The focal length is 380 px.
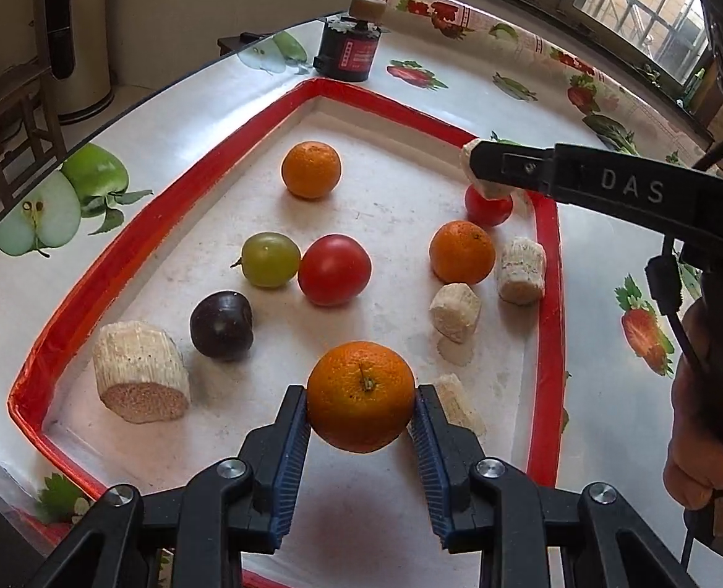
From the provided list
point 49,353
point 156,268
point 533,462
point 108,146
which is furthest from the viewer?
point 108,146

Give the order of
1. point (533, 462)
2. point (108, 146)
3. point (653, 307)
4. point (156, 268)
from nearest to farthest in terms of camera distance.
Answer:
point (533, 462), point (156, 268), point (108, 146), point (653, 307)

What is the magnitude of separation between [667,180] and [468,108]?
1.186 feet

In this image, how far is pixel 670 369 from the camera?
0.23 meters

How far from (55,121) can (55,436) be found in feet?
4.95

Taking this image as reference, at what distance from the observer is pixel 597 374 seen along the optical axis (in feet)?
0.67

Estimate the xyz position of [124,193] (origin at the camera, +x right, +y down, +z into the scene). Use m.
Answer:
(-0.140, -0.060, 0.189)

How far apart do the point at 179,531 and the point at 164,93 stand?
11.11 inches

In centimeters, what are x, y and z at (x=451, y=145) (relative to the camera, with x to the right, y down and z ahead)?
(7.1, -11.7, 27.9)

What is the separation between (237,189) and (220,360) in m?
0.11

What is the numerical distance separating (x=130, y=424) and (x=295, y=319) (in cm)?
8.8

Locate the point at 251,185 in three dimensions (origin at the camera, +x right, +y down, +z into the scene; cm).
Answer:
(-6.7, -6.6, 21.9)

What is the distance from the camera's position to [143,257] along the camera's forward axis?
0.517ft

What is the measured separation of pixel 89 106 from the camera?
133.7 centimetres

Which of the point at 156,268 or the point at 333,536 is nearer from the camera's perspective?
the point at 333,536

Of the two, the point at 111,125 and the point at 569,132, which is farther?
the point at 569,132

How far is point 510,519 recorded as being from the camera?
62mm

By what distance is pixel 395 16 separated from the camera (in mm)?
467

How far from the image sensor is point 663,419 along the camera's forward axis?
0.20 meters

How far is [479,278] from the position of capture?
0.652 feet

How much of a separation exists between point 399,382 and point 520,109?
0.47m

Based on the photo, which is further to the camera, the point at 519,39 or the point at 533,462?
the point at 519,39

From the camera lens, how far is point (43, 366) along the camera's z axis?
0.11 meters
